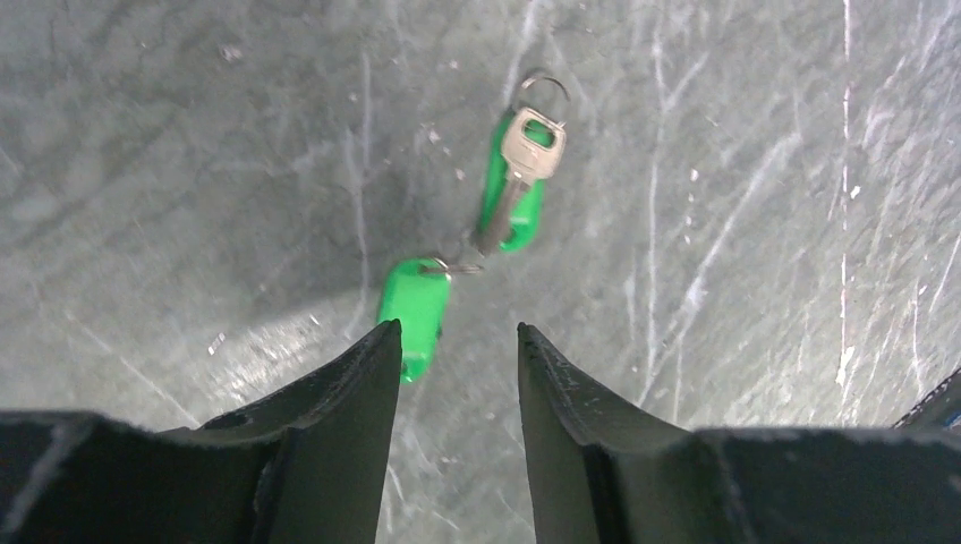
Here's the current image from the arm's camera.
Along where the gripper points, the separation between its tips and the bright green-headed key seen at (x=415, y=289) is 2 centimetres.
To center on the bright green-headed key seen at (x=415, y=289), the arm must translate left.
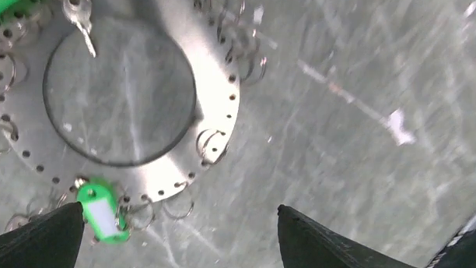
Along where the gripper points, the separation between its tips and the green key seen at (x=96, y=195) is 4 centimetres.
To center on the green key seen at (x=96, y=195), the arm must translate left.
